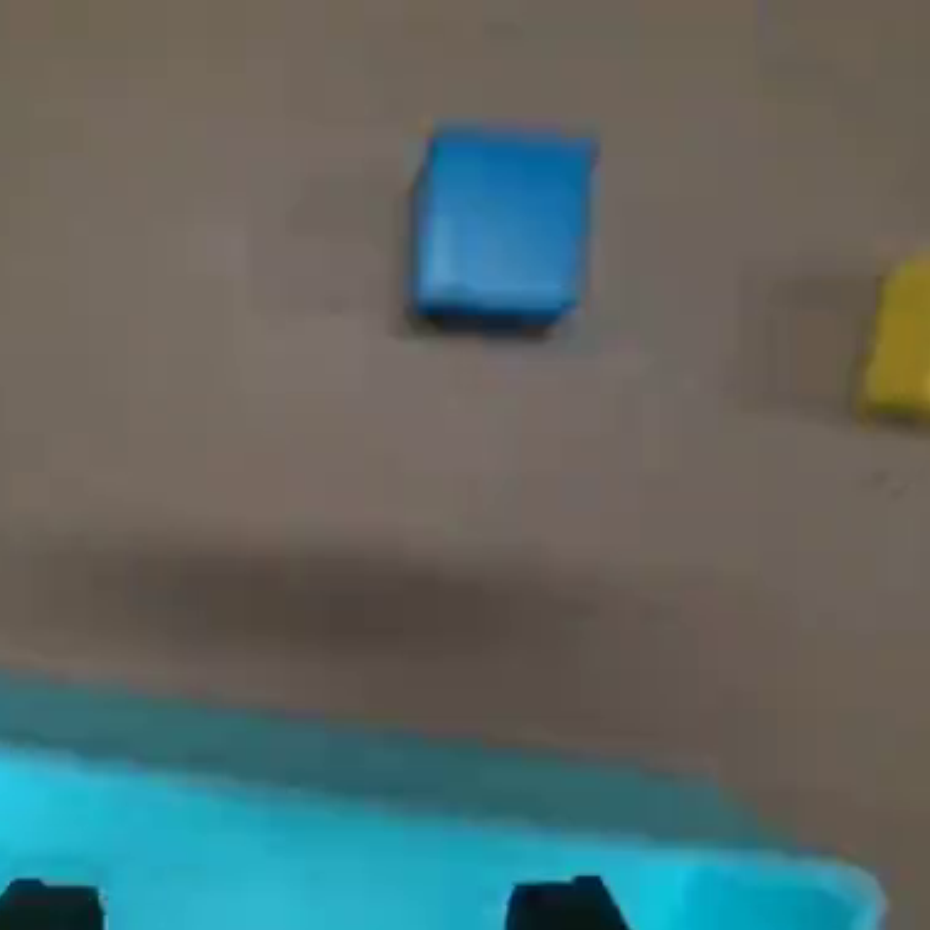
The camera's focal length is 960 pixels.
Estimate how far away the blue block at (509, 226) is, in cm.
28.4
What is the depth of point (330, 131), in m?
0.321
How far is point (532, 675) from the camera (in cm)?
35.2
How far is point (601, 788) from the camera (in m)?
0.323
